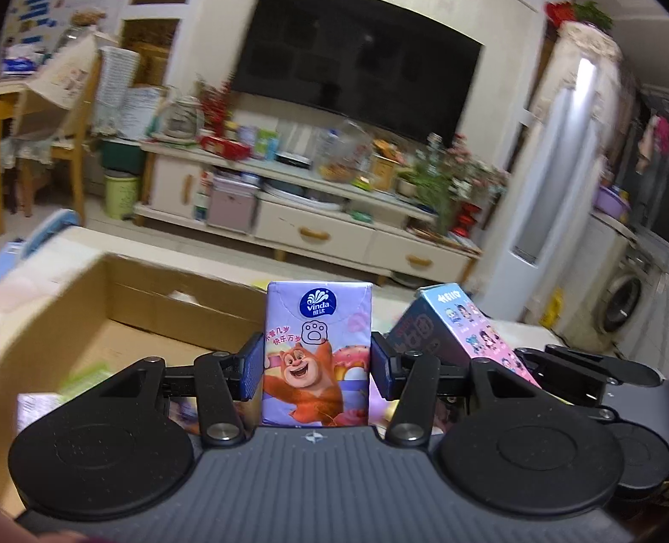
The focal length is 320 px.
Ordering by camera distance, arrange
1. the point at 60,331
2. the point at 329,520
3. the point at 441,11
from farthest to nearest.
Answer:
the point at 441,11, the point at 60,331, the point at 329,520

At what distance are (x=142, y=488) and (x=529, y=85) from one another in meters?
1.940

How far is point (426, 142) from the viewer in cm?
143.1

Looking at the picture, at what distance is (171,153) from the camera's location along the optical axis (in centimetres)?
118.0

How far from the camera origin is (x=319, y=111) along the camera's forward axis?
141.0cm

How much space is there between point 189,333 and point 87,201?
5.473 ft

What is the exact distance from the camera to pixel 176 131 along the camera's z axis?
123.1cm

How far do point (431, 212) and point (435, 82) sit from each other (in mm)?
664

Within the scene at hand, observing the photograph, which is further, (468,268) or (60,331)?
(468,268)

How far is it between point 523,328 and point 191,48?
1.799 m

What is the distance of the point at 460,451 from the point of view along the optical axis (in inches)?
2.02

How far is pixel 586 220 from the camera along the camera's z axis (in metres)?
1.186

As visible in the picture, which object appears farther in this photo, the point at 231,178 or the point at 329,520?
the point at 231,178

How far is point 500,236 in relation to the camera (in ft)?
4.526

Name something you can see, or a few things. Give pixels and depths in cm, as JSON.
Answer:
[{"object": "purple tissue pack", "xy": [317, 351], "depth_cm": 12.6}]

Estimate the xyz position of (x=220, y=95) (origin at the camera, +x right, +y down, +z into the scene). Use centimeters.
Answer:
(-55.5, -86.6, 129.6)

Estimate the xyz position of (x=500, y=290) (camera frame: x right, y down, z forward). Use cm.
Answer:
(82.6, 9.7, 140.3)

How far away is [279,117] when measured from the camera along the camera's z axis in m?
1.406
